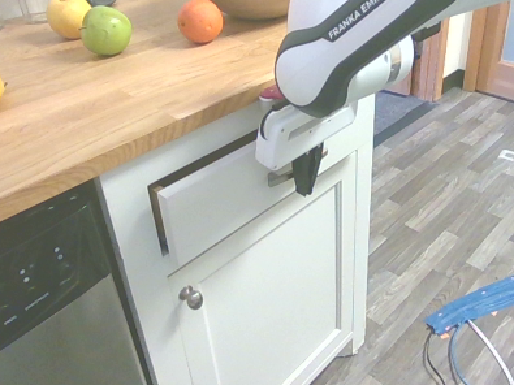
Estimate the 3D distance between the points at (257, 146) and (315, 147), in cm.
11.2
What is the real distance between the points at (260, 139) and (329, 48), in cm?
21.5
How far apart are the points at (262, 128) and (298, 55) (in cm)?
15.8
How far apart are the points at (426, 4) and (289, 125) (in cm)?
29.4
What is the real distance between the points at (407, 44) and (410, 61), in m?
0.02
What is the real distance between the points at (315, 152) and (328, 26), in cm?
30.2
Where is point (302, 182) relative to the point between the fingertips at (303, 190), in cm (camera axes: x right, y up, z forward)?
-0.1, 1.6, -2.5
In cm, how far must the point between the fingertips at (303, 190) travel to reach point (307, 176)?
4.3
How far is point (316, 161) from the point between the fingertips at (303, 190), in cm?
6.0
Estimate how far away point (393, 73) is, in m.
0.60
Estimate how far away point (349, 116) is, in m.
0.80
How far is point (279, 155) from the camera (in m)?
0.69
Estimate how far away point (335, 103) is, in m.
0.54
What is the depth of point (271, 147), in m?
0.68
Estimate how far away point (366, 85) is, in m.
0.57
